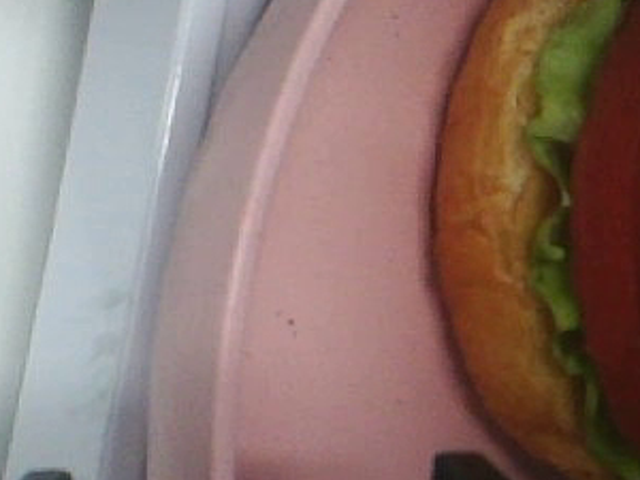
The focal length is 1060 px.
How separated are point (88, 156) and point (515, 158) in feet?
0.22

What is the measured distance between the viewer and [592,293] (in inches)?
6.55

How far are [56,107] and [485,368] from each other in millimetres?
91

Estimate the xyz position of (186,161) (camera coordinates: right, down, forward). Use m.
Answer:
(-0.020, -0.012, 0.159)

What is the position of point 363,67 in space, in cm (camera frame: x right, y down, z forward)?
(0.7, -2.9, 17.9)

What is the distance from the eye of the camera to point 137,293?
154mm

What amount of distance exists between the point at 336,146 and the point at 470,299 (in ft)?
0.11

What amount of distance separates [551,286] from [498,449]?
46mm

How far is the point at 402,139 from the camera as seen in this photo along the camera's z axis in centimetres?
18.5

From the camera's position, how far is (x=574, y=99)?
0.17 m

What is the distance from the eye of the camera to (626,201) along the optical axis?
0.16m

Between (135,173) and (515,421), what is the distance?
0.259 ft

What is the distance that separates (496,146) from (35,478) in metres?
0.09

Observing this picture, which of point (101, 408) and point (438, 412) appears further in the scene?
point (438, 412)

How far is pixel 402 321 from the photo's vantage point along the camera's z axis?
0.615 feet

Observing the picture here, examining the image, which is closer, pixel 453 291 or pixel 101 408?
pixel 101 408

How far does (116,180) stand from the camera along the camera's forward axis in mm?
161

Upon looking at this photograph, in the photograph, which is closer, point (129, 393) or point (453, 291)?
point (129, 393)

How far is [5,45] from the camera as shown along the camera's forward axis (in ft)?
0.62

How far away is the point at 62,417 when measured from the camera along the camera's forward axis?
0.16 metres

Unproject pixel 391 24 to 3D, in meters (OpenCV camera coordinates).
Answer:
(0.012, -0.036, 0.182)
